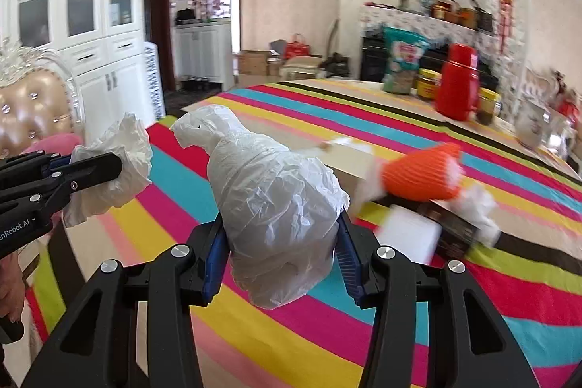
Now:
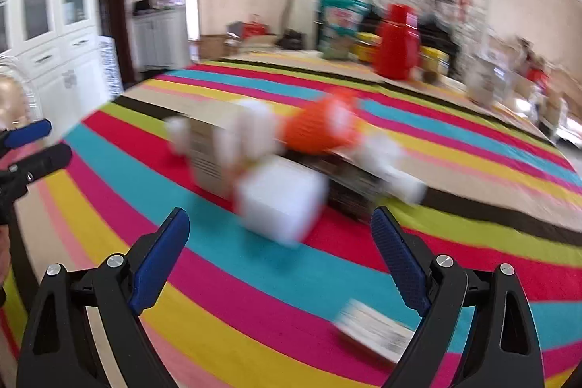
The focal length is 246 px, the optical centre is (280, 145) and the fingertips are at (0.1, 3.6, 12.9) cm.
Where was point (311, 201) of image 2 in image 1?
[430, 249]
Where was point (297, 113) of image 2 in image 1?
[395, 157]
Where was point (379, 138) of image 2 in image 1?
[479, 191]
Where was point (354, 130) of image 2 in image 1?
[459, 183]
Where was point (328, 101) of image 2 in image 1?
[443, 155]
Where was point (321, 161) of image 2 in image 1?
[422, 207]
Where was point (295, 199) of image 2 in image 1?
[423, 248]
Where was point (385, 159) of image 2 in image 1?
[481, 210]
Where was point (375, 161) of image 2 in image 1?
[477, 213]
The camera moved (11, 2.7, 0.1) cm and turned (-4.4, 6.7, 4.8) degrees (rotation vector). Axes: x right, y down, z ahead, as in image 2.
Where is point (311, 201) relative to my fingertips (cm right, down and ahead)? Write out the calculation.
Match in image 1: (430, 249)
Lens distortion: too large to triangulate
Depth by eye: about 22.3 cm
Right of the camera = (x - centre x) * depth / focal length = (311 - 280) * 22.3 / 246 = 2.8 cm
Down from the camera = (y - centre y) * depth / focal length = (201 - 145) * 22.3 / 246 = 5.1 cm
From the fingertips = (right, down, depth) - fingertips = (2.8, 5.1, 22.3) - (0.1, 3.6, 12.9) = (2.7, 1.5, 9.4) cm
Would the fingertips close on that exact spot? no
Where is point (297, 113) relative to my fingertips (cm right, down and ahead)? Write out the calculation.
Match in image 1: (395, 157)
Lens distortion: too large to triangulate
Depth by eye: about 32.0 cm
Right of the camera = (x - centre x) * depth / focal length = (297 - 280) * 32.0 / 246 = 2.2 cm
Down from the camera = (y - centre y) * depth / focal length = (113 - 145) * 32.0 / 246 = -4.2 cm
From the fingertips = (right, down, depth) - fingertips = (2.2, -4.2, 32.0) - (0.1, 3.6, 12.9) = (2.1, -7.8, 19.1) cm
Would the fingertips close on that exact spot? no
